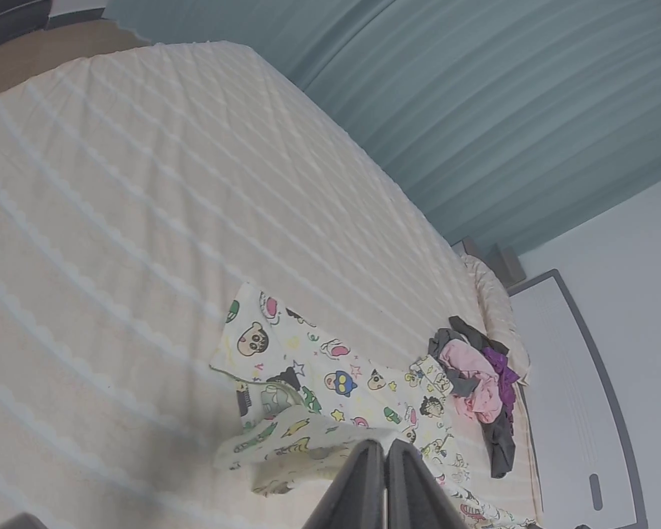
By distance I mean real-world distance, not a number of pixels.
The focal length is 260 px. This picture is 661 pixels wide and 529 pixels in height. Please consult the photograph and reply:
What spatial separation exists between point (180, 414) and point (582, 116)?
192.4 centimetres

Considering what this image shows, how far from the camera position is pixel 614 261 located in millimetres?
962

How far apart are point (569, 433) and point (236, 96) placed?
1.755 m

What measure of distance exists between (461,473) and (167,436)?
0.602 m

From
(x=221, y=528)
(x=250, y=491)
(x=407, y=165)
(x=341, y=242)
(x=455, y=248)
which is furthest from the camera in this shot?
(x=455, y=248)

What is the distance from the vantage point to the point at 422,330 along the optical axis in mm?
674

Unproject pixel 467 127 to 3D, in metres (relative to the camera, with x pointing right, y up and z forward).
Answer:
(0.678, 0.753, 1.195)

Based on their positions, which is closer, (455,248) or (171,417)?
(171,417)

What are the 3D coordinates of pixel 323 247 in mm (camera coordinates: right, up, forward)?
(-15, 37, 581)

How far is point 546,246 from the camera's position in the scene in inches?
56.17

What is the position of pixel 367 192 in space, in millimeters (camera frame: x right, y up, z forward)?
(122, 253, 908)

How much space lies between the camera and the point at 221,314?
35.2cm

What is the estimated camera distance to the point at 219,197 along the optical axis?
464 mm

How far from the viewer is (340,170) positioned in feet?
2.802

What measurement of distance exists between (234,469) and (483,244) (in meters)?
1.850

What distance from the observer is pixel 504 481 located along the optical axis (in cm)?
52.9

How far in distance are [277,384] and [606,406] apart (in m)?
1.325

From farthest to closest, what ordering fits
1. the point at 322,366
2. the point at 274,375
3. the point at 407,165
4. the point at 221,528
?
the point at 407,165, the point at 322,366, the point at 274,375, the point at 221,528

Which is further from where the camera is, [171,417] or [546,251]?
[546,251]

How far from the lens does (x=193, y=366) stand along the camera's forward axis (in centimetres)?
29.0

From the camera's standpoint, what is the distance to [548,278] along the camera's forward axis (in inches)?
49.30

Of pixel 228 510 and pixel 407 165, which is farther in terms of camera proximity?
pixel 407 165

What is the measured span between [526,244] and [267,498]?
6.582 feet
